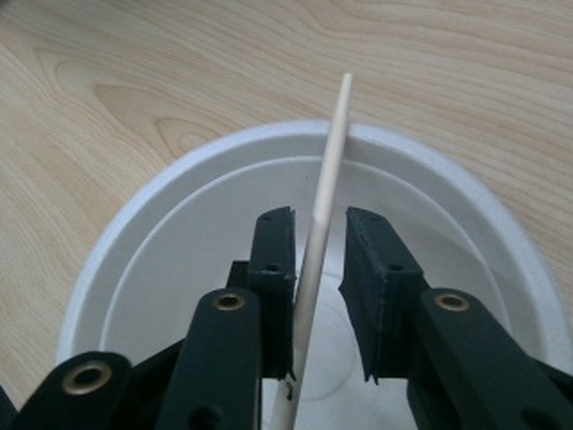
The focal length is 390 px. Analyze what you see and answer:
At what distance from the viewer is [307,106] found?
0.622ft

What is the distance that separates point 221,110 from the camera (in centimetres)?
20.0

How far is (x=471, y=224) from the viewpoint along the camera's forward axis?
4.28 inches

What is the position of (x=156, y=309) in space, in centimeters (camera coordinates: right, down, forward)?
(-4.5, 3.3, 13.6)

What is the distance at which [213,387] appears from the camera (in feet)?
0.167

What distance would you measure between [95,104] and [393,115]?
0.546ft

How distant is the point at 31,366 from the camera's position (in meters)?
0.161

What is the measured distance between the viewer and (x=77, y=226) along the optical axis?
0.616ft

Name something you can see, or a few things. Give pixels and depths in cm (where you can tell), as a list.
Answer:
- white bowl [178, 223]: 13.7 cm
- wooden stick [332, 180]

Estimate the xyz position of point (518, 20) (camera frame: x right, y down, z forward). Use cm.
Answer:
(11.1, -9.3, 18.5)

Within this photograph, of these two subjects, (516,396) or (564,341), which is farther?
(564,341)

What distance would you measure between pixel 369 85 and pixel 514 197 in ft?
0.272

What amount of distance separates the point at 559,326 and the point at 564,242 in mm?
65

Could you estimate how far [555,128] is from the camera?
158 mm

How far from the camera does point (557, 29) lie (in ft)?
0.584

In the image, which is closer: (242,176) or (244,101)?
(242,176)

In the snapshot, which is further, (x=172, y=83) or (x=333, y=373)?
(x=172, y=83)

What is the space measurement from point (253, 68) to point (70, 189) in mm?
114
